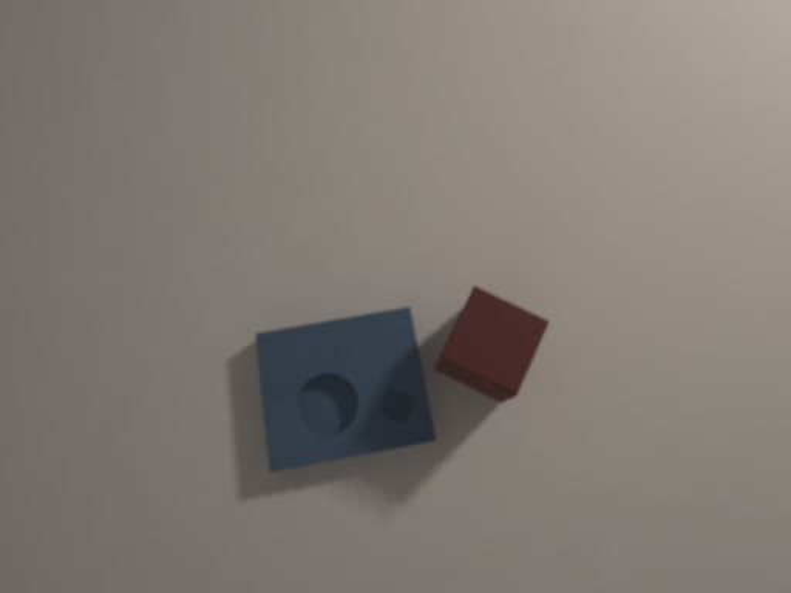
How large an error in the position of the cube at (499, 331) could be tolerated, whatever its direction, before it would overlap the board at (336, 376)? roughly 7 mm
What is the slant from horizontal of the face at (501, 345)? roughly 0°
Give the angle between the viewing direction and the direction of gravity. roughly 17°
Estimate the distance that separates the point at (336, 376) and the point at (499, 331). roughly 93 mm
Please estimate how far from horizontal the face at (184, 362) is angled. roughly 0°
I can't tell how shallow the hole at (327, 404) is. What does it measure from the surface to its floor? roughly 7 mm
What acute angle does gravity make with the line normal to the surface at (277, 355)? roughly 0°
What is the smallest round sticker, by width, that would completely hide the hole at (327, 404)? roughly 33 mm
